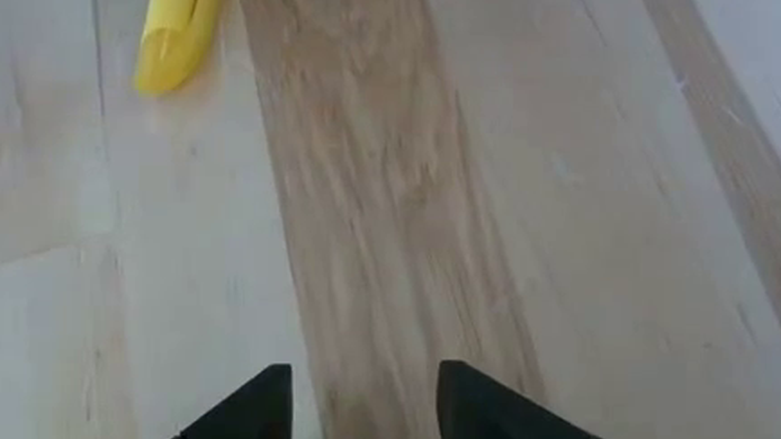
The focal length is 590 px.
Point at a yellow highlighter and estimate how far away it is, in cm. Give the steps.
Location: (189, 33)
Edge pixels: (145, 19), (212, 33)
Apparent size = √((212 − 145)² + (33 − 19)²) = 68 px
Real size ≈ 1.7 cm
Depth = focal length × real size ÷ apparent size = 590 × 1.7 ÷ 68 = 14.8 cm
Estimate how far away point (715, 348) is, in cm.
11.1
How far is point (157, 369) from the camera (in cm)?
13.8
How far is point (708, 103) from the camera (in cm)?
12.1
